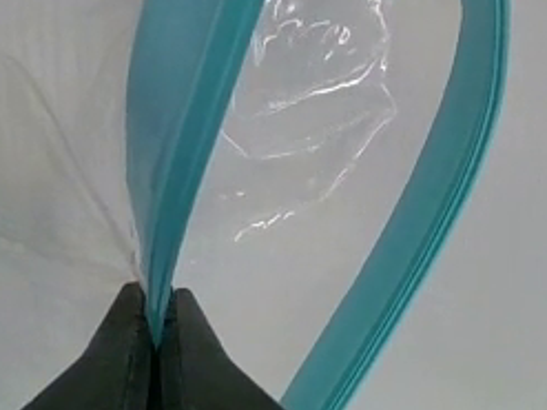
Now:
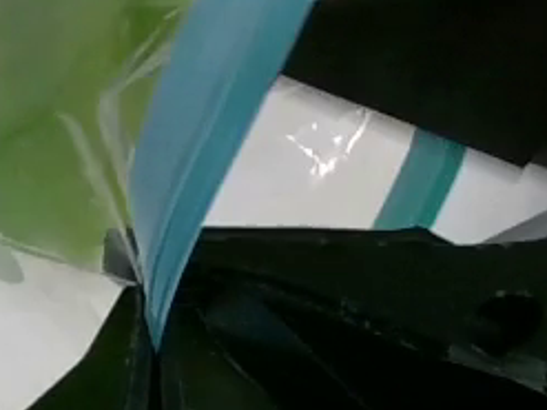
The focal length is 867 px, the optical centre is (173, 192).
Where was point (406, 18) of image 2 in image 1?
moved
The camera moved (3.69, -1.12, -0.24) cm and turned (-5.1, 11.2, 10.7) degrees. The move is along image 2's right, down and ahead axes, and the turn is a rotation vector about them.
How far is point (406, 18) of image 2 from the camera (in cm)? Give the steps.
Same point in image 1: it moved, so can't triangulate
Depth by eye ~ 16.2 cm
